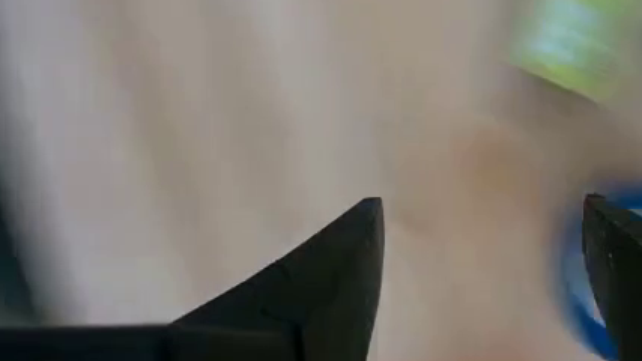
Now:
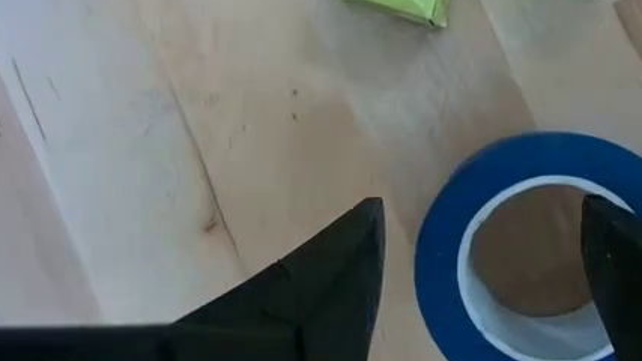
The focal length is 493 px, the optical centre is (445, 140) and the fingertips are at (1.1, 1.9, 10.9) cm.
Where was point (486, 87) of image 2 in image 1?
[624, 142]
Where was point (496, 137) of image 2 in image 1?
[621, 179]
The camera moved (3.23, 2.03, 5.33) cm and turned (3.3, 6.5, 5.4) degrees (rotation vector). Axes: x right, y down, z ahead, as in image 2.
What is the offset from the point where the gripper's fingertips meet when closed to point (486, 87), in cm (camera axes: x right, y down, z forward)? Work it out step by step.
Match in image 1: (624, 142)
Lens distortion: small
Without the rotation = (624, 142) rotated by (-3.3, -6.5, -5.4) degrees = (564, 156)
Shift in x = 564 - 486 = 78 px
Pixels from centre = 564 - 445 = 119 px
Depth = (focal length * move right - pixels from centre * move ahead) / shift = (493 * 3.23 - 119 * 5.33) / 78 = (1592.39 - 634.27) / 78 = 958.12 / 78 = 12.3 cm
Right of the camera = (x - centre x) * depth / focal length = (486 - 445) * 12.3 / 493 = 1.0 cm
Down from the camera = (y - centre y) * depth / focal length = (87 - 140) * 12.3 / 493 = -1.3 cm
From the fingertips = (right, down, depth) - fingertips = (1.0, -1.3, 12.3) - (1.1, 1.9, 10.9) = (-0.1, -3.2, 1.4) cm
Between the fingers? no
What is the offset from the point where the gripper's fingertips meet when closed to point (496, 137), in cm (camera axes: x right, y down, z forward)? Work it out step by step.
Match in image 1: (621, 179)
Lens distortion: small
Without the rotation = (621, 179) rotated by (-3.3, -6.5, -5.4) degrees = (565, 192)
Shift in x = 565 - 496 = 69 px
Pixels from centre = 565 - 445 = 120 px
Depth = (focal length * move right - pixels from centre * move ahead) / shift = (493 * 3.23 - 120 * 5.33) / 69 = (1592.39 - 639.6) / 69 = 952.79 / 69 = 13.8 cm
Right of the camera = (x - centre x) * depth / focal length = (496 - 445) * 13.8 / 493 = 1.4 cm
Down from the camera = (y - centre y) * depth / focal length = (137 - 140) * 13.8 / 493 = -0.1 cm
From the fingertips = (right, down, depth) - fingertips = (1.4, -0.1, 13.8) - (1.1, 1.9, 10.9) = (0.3, -2.0, 2.9) cm
Between the fingers? no
